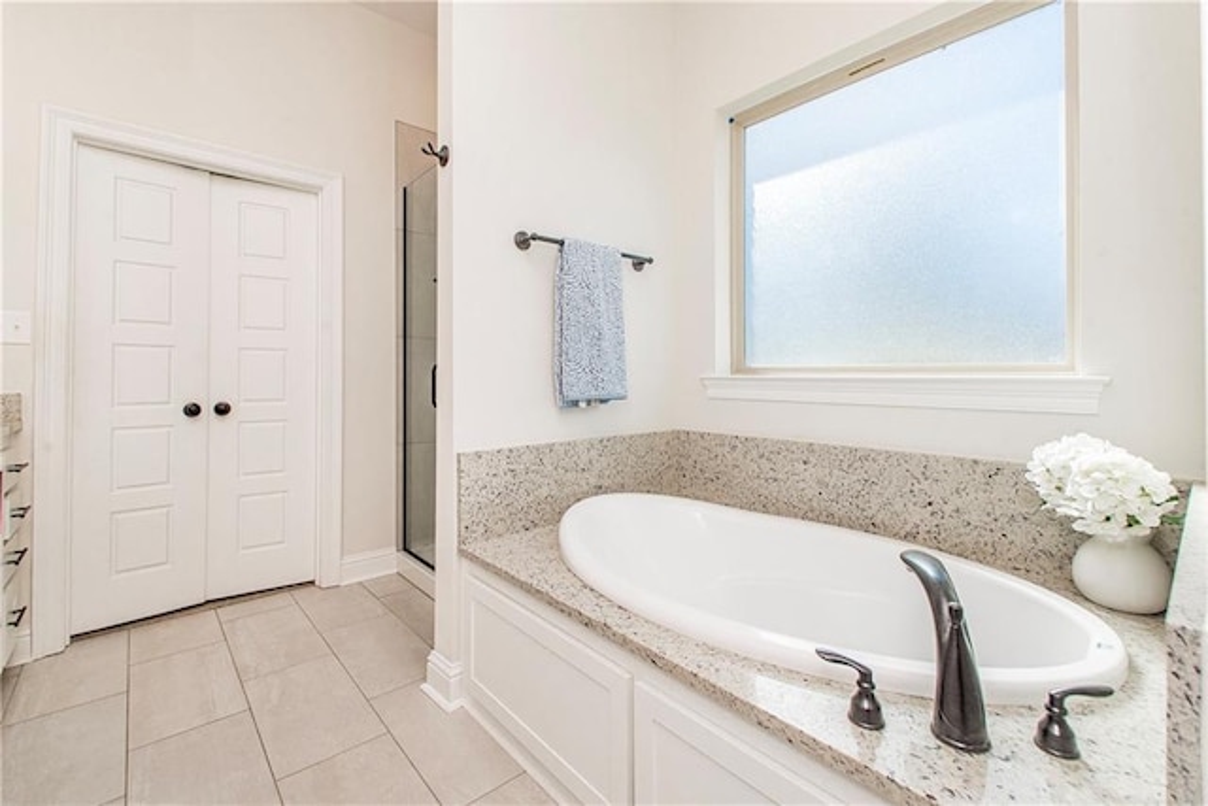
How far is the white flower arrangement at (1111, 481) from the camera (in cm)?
109.9
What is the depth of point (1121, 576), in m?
1.13
